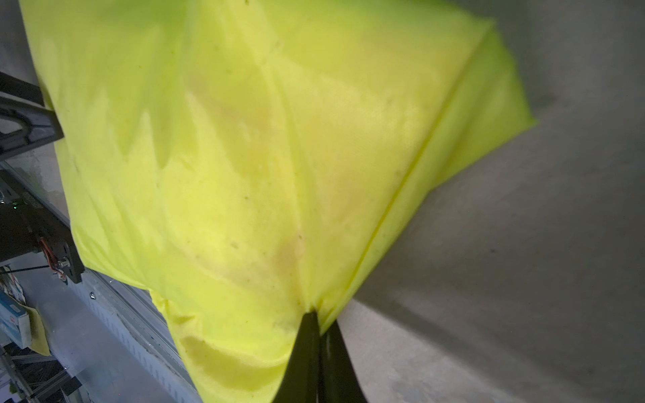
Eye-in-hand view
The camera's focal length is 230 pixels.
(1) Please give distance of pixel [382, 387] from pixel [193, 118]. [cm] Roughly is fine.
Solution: 15 centimeters
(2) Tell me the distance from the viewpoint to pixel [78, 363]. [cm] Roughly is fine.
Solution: 49 centimeters
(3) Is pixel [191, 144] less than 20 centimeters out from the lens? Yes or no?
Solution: yes
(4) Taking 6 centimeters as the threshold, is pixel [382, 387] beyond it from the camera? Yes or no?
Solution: yes
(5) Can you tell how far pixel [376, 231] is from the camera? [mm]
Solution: 85 millimeters
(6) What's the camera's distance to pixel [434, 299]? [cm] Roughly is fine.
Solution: 9 centimeters
